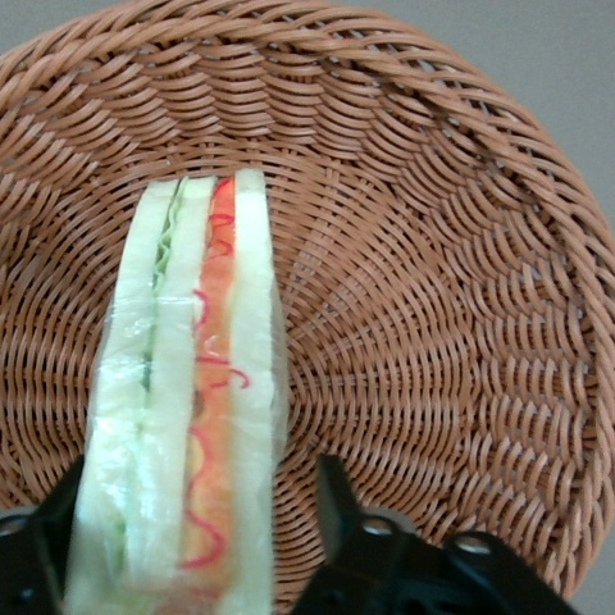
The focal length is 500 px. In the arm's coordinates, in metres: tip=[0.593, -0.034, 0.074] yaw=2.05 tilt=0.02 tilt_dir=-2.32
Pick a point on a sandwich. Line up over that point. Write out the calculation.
Sandwich: pixel (188, 423)
Going straight down, the gripper lands at: (212, 473)
Error right in the image ≈ -0.003 m
Error up in the image ≈ 0.029 m
Image right, in the arm's axes = (cos(yaw), sin(yaw)) = (cos(2.05), sin(2.05)) = (-0.461, 0.887)
Image up, in the arm's axes = (-sin(yaw), cos(yaw)) = (-0.887, -0.461)
Move = error right · image right + error up · image up = -0.003 · (-0.461, 0.887) + 0.029 · (-0.887, -0.461) = (-0.024, -0.016) m
Target = tip + move = (0.593, -0.034) + (-0.024, -0.016) = (0.569, -0.050) m
Distance to move = √((-0.024)² + (-0.016)²) = 0.029 m
Lined up to begin with (within 0.02 m)? 0.029 ≥ 0.02, so no
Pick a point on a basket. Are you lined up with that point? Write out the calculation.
Basket: pixel (451, 320)
Going straight down, the gripper lands at: (212, 473)
Error right in the image ≈ 0.100 m
Error up in the image ≈ 0.040 m
Image right, in the arm's axes = (cos(yaw), sin(yaw)) = (cos(2.05), sin(2.05)) = (-0.461, 0.887)
Image up, in the arm's axes = (-sin(yaw), cos(yaw)) = (-0.887, -0.461)
Move = error right · image right + error up · image up = 0.100 · (-0.461, 0.887) + 0.040 · (-0.887, -0.461) = (-0.082, 0.070) m
Target = tip + move = (0.593, -0.034) + (-0.082, 0.070) = (0.511, 0.036) m
Distance to move = √((-0.082)² + 0.070²) = 0.108 m
Lined up (within 0.02 m)? 0.108 ≥ 0.02, so no
